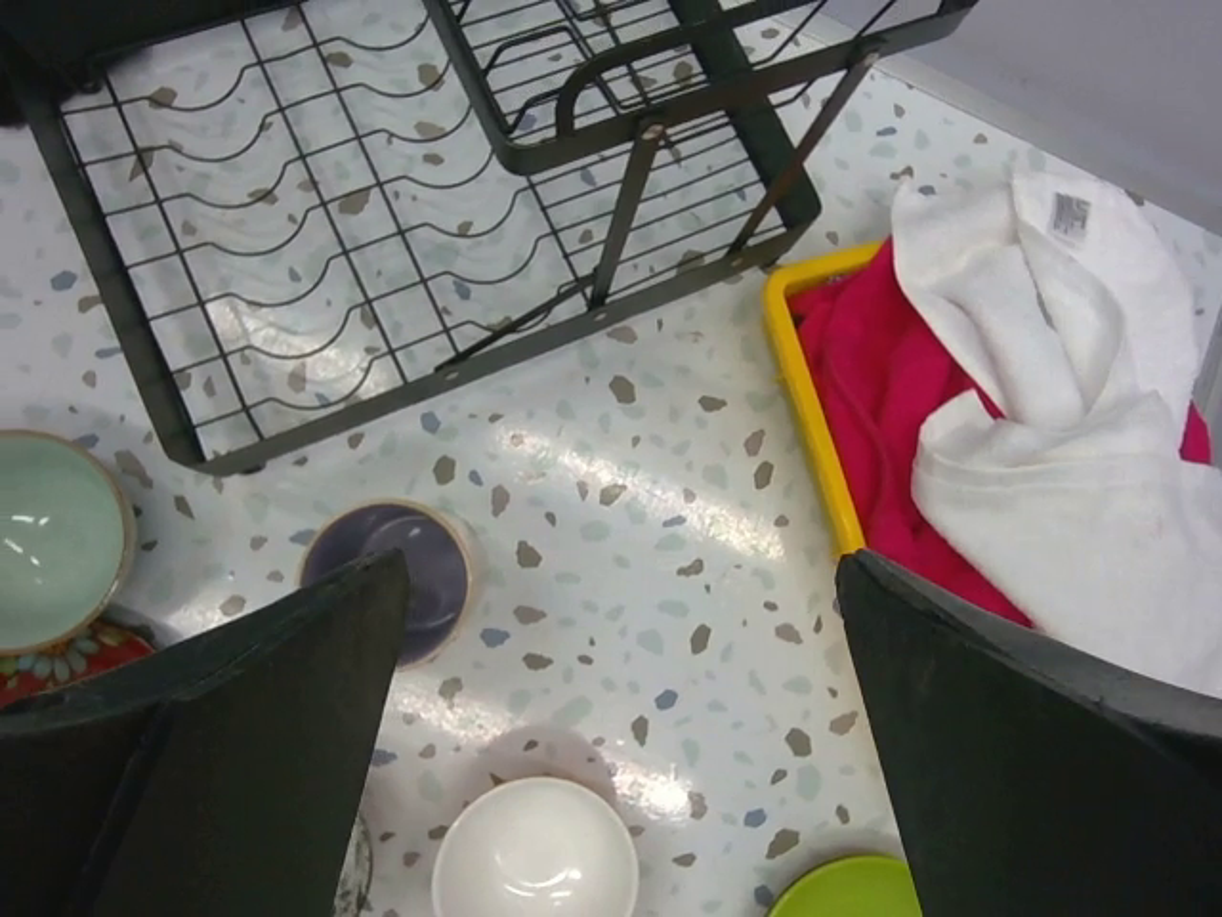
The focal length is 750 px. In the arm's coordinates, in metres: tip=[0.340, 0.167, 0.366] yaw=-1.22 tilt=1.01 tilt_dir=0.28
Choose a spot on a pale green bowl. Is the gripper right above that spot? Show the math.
Pale green bowl: at (65, 514)
Going straight down, the gripper lands at: (561, 565)
Gap right in the image ≈ -0.295 m
Gap up in the image ≈ 0.028 m
Image right, in the arm's axes = (cos(yaw), sin(yaw)) = (cos(-1.22), sin(-1.22)) = (0.344, -0.939)
Image up, in the arm's axes = (-sin(yaw), cos(yaw)) = (0.939, 0.344)
Move = gap right × image right + gap up × image up = -0.295 × (0.344, -0.939) + 0.028 × (0.939, 0.344) = (-0.075, 0.287) m
New position = tip + move = (0.340, 0.167) + (-0.075, 0.287) = (0.265, 0.454) m
Distance to move = √((-0.075)² + 0.287²) = 0.297 m
Lined up (within 0.02 m)? 0.297 ≥ 0.02, so no
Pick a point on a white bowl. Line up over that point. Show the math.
White bowl: at (537, 849)
Going straight down, the gripper lands at: (561, 565)
Gap right in the image ≈ -0.013 m
Gap up in the image ≈ -0.182 m
Image right, in the arm's axes = (cos(yaw), sin(yaw)) = (cos(-1.22), sin(-1.22)) = (0.344, -0.939)
Image up, in the arm's axes = (-sin(yaw), cos(yaw)) = (0.939, 0.344)
Move = gap right × image right + gap up × image up = -0.013 × (0.344, -0.939) + (-0.182) × (0.939, 0.344) = (-0.175, -0.050) m
New position = tip + move = (0.340, 0.167) + (-0.175, -0.050) = (0.165, 0.117) m
Distance to move = √((-0.175)² + (-0.050)²) = 0.182 m
Already lined up (within 0.02 m)? 0.182 ≥ 0.02, so no
